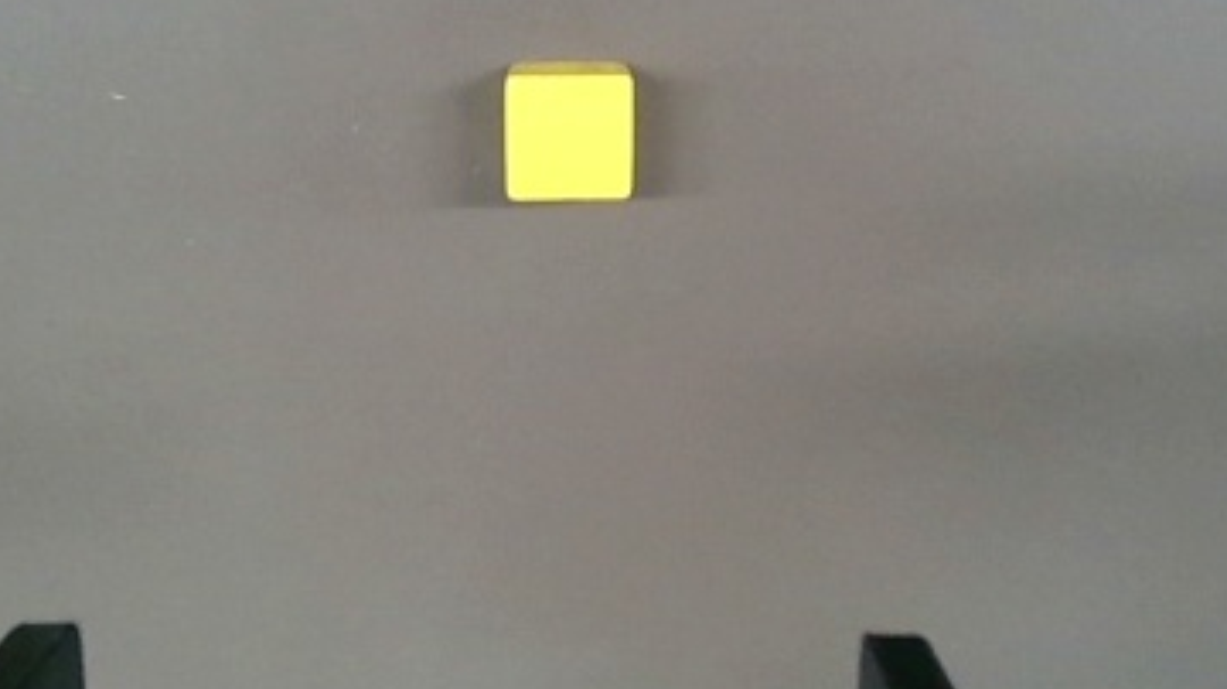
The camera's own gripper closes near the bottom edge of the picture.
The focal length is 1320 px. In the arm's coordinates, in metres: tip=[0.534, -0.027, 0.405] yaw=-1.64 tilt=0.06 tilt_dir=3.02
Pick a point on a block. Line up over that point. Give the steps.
Block: pixel (570, 131)
Spot straight below the gripper: (536, 178)
Error right in the image ≈ 0.014 m
Error up in the image ≈ 0.018 m
Image right, in the arm's axes = (cos(yaw), sin(yaw)) = (cos(-1.64), sin(-1.64)) = (-0.069, -0.998)
Image up, in the arm's axes = (-sin(yaw), cos(yaw)) = (0.998, -0.069)
Move = error right × image right + error up × image up = 0.014 × (-0.069, -0.998) + 0.018 × (0.998, -0.069) = (0.017, -0.015) m
Goal = tip + move = (0.534, -0.027) + (0.017, -0.015) = (0.551, -0.042) m
Distance to move = √(0.017² + (-0.015)²) = 0.023 m
Lined up before moving (within 0.02 m)? 0.023 ≥ 0.02, so no
